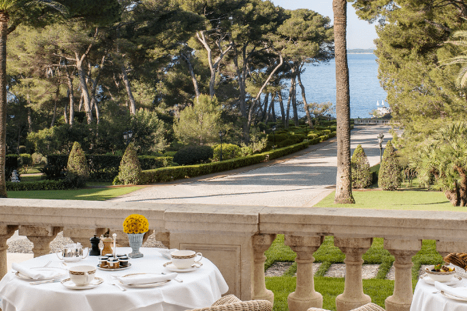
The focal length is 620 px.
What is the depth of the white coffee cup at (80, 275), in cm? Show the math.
Edge pixels: (68, 269), (96, 269)
Real span ≈ 12.5 cm
Apparent span = 96 - 68 = 28 px
Distance from the camera = focal length · real span / apparent span = 620 · 12.5 / 28 = 276.8 cm
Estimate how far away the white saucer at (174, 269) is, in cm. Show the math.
Edge pixels: (163, 266), (200, 267)
Real span ≈ 18.7 cm
Apparent span = √((200 - 163)² + (267 - 266)²) = 37 px
Distance from the camera = focal length · real span / apparent span = 620 · 18.7 / 37 = 313.4 cm
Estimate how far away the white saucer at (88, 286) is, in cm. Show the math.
Edge pixels: (61, 282), (103, 281)
Real span ≈ 19.2 cm
Apparent span = √((103 - 61)² + (282 - 281)²) = 42 px
Distance from the camera = focal length · real span / apparent span = 620 · 19.2 / 42 = 283.4 cm
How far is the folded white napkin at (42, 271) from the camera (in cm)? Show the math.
Edge pixels: (12, 268), (67, 275)
Real span ≈ 26.6 cm
Apparent span = √((67 - 12)² + (275 - 268)²) = 55 px
Distance from the camera = focal length · real span / apparent span = 620 · 26.6 / 55 = 299.9 cm
